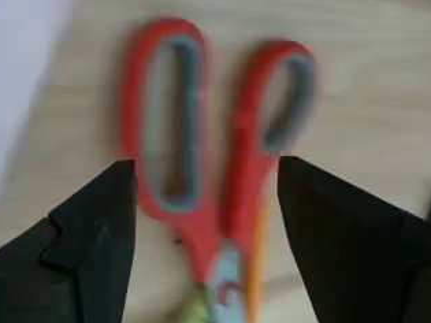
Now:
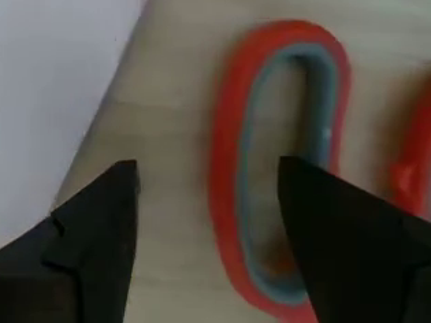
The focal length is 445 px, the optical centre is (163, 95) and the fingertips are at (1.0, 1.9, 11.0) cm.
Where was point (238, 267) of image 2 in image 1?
[143, 192]
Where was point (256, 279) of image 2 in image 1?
[157, 199]
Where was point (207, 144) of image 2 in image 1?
[115, 110]
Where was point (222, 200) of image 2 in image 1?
[131, 152]
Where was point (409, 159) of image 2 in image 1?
[246, 108]
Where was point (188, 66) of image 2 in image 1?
[97, 54]
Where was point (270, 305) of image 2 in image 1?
[164, 216]
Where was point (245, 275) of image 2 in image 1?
[147, 197]
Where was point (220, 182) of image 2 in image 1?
[129, 139]
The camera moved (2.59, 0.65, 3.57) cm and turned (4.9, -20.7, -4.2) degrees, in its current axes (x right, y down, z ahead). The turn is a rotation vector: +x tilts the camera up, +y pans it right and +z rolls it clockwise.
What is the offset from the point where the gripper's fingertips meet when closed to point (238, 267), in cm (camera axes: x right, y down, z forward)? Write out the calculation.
Match in image 1: (143, 192)
Lens distortion: small
Without the rotation = (143, 192) rotated by (-4.9, 20.7, 4.2) degrees = (301, 243)
Disparity in x = 301 - 238 = 63 px
Pixels from centre = 301 - 163 = 138 px
Depth = (focal length × move right - pixels from centre × move ahead) / disparity = (445 × 2.59 - 138 × 3.57) / 63 = (1152.55 - 492.66) / 63 = 659.89 / 63 = 10.5 cm
Right of the camera = (x - centre x) × depth / focal length = (238 - 163) × 10.5 / 445 = 1.8 cm
Down from the camera = (y - centre y) × depth / focal length = (267 - 95) × 10.5 / 445 = 4.1 cm
Offset = (right, down, depth) - fingertips = (1.8, 4.1, 10.5) - (1.0, 1.9, 11.0) = (0.8, 2.2, -0.5) cm
If I closed now, would that point be between the fingertips? no
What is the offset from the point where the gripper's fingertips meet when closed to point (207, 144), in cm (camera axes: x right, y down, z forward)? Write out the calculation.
Match in image 1: (115, 110)
Lens distortion: small
Without the rotation = (115, 110) rotated by (-4.9, 20.7, 4.2) degrees = (276, 152)
Disparity in x = 276 - 207 = 69 px
Pixels from centre = 276 - 163 = 113 px
Depth = (focal length × move right - pixels from centre × move ahead) / disparity = (445 × 2.59 - 113 × 3.57) / 69 = (1152.55 - 403.41) / 69 = 749.14 / 69 = 10.9 cm
Right of the camera = (x - centre x) × depth / focal length = (207 - 163) × 10.9 / 445 = 1.1 cm
Down from the camera = (y - centre y) × depth / focal length = (144 - 95) × 10.9 / 445 = 1.2 cm
Offset = (right, down, depth) - fingertips = (1.1, 1.2, 10.9) - (1.0, 1.9, 11.0) = (0.1, -0.7, -0.1) cm
If I closed now, would that point be between the fingertips? yes
